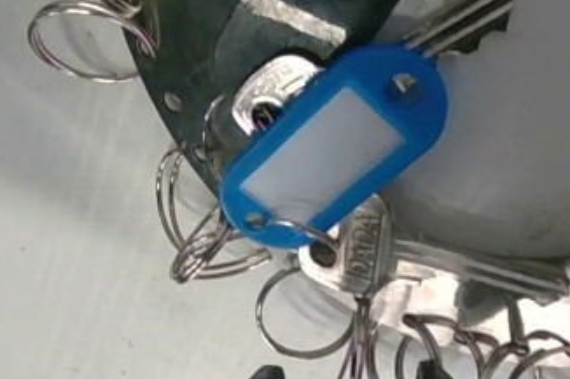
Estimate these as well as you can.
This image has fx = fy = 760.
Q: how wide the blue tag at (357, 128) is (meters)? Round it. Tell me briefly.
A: Just about 0.02 metres.
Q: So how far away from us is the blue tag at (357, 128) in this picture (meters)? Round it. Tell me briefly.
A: Maybe 0.13 metres.
